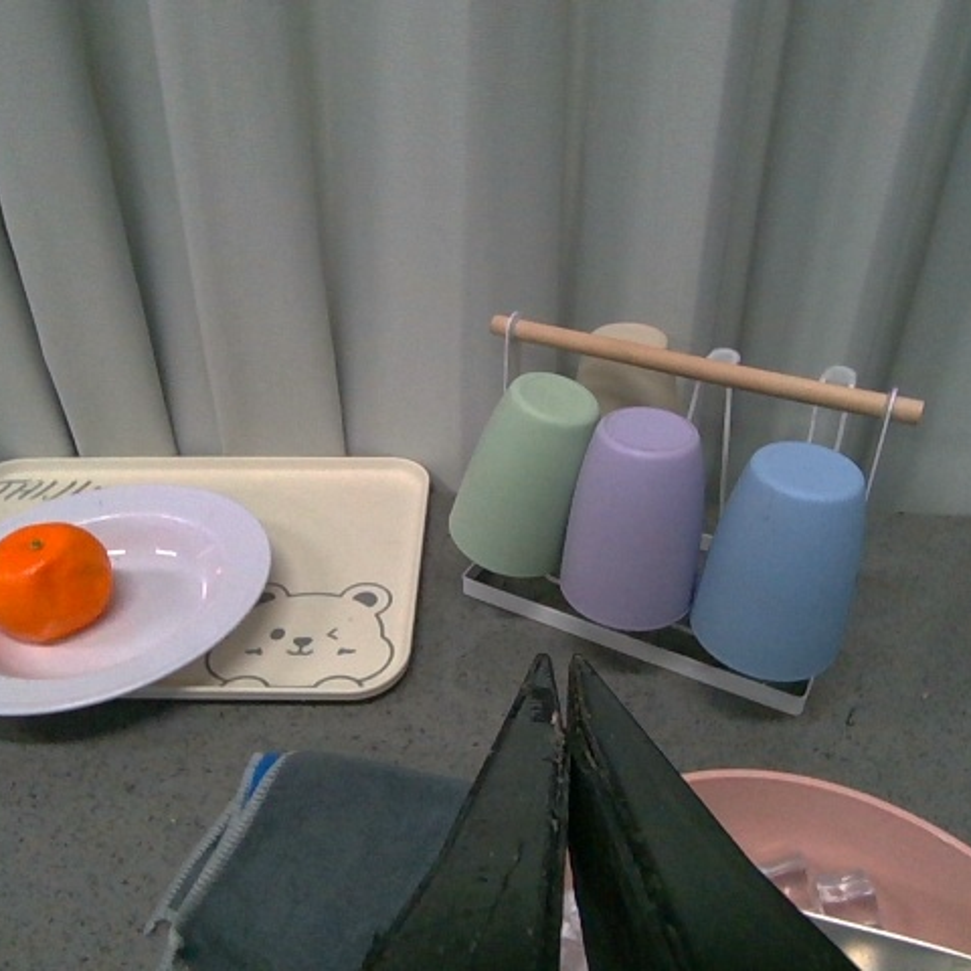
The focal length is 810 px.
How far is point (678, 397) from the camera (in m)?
0.51
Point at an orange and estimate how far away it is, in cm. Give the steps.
Pixel: (47, 575)
Edge pixels: (19, 528), (71, 633)
Size in the image = √((71 - 19)² + (633 - 528)²) = 117 px
Actual size ≈ 7.2 cm
Depth = focal length × actual size / size in the image = 810 × 7.2 / 117 = 49.8 cm
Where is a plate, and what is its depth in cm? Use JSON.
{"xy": [191, 551], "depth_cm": 56.9}
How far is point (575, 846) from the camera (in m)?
0.09
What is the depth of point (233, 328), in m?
0.60
